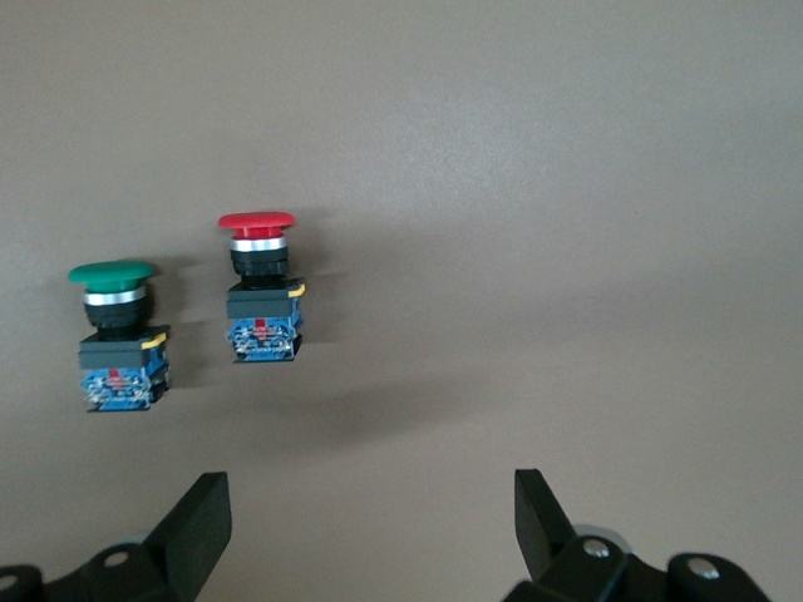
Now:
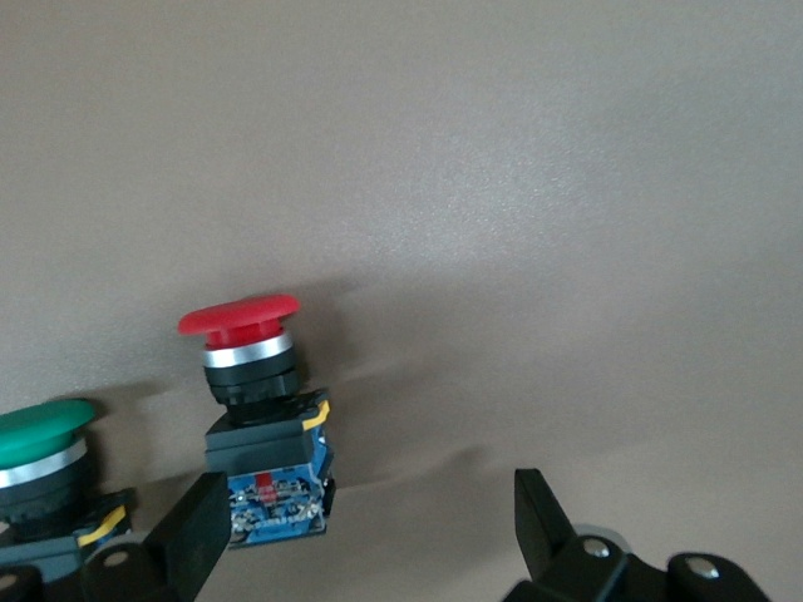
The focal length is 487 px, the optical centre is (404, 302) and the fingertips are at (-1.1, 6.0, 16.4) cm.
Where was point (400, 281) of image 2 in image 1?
[363, 216]
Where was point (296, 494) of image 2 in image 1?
[279, 334]
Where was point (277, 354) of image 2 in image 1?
[278, 248]
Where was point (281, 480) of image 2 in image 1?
[270, 325]
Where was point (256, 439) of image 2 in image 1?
[258, 298]
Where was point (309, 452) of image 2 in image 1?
[289, 311]
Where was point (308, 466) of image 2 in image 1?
[288, 319]
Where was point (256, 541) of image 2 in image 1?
[251, 359]
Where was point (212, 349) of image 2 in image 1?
[237, 239]
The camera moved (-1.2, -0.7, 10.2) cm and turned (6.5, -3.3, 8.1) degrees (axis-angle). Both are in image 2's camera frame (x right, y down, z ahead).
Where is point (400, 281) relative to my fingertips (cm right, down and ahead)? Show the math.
In image 1: (363, 216)
Lens distortion: small, but the shift is too small to rely on once the turn is undone
Depth ≈ 17.9 cm
Right of the camera = (x − centre x) × depth / focal length = (400 − 404) × 17.9 / 487 = -0.1 cm
Down from the camera = (y − centre y) × depth / focal length = (281 − 302) × 17.9 / 487 = -0.8 cm
Offset = (right, down, depth) − fingertips = (-0.1, -0.8, 17.9) − (-1.1, 6.0, 16.4) = (1.0, -6.8, 1.5) cm
Would the fingertips close on that exact spot? no
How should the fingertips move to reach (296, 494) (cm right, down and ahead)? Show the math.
In image 1: (279, 334)
Lens distortion: small
Corrected for the turn = (279, 334) rotated by (-6.5, 3.3, -8.1) degrees = (316, 405)
Shift in y = 405 − 494 = -89 px
Pixels from centre = 405 − 302 = 103 px
Depth = (focal length × move down − pixels from centre × move ahead) / shift = (487 × (-0.7) − 103 × 10.2) / (-89) = (-340.9 − 1050.6) / (-89) = -1391.5 / (-89) = 15.6 cm
Right of the camera = (x − centre x) × depth / focal length = (296 − 404) × 15.6 / 487 = -3.5 cm
Down from the camera = (y − centre y) × depth / focal length = (494 − 302) × 15.6 / 487 = 6.2 cm
Offset = (right, down, depth) − fingertips = (-3.5, 6.2, 15.6) − (-1.1, 6.0, 16.4) = (-2.4, 0.2, -0.8) cm
Would the fingertips close on that exact spot? maybe
